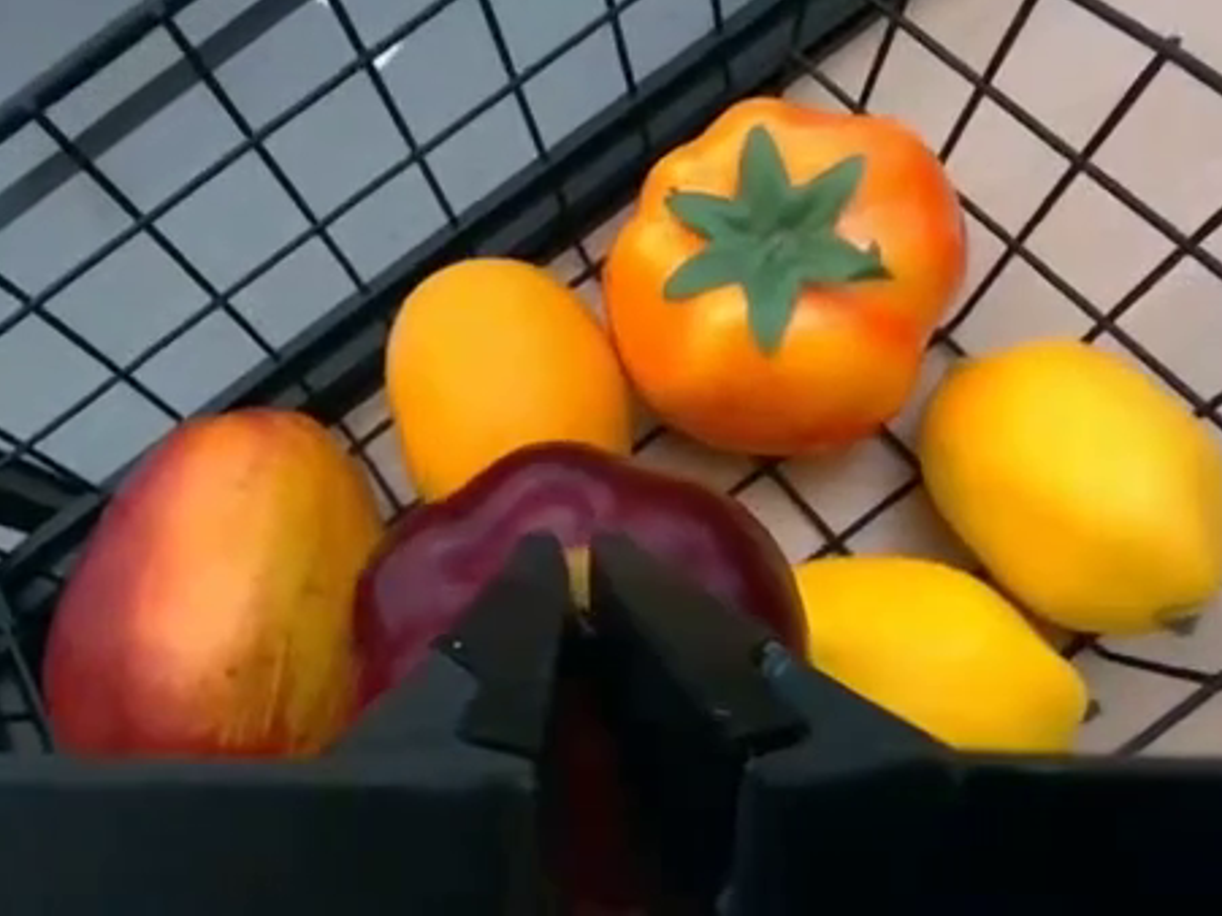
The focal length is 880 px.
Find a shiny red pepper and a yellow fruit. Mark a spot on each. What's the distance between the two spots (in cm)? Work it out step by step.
Shiny red pepper: at (570, 491), depth: about 12.5 cm
Yellow fruit: at (1079, 481), depth: about 16.7 cm
Gap in the image plane: about 10.1 cm
Depth gap = 16.7 - 12.5 = 4.2 cm
Distance = sqrt(gap in the image plane^2 + depth gap^2) = sqrt(10.1^2 + 4.2^2) = 10.9 cm
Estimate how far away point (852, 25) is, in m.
0.255
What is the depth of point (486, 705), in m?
0.065
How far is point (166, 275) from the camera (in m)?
1.070
